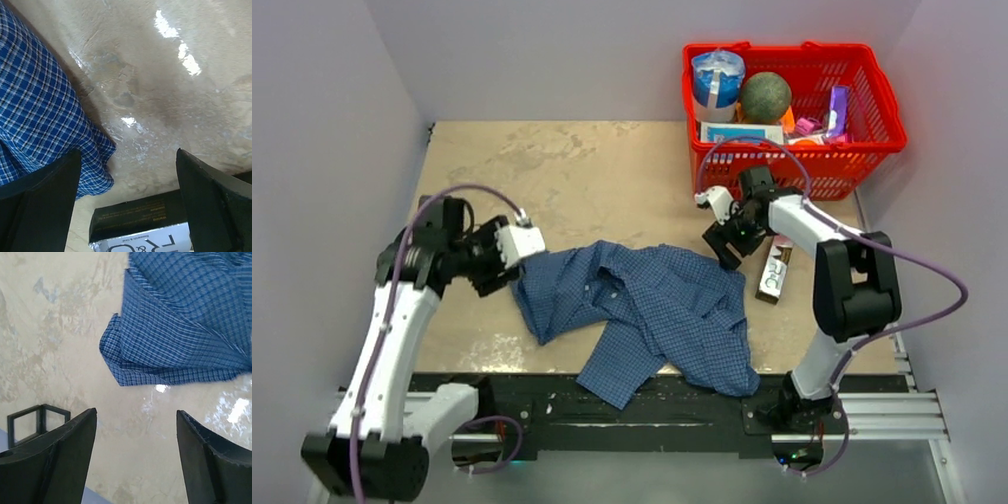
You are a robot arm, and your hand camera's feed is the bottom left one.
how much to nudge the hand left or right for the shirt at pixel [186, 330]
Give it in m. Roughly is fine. right: 0.06 m
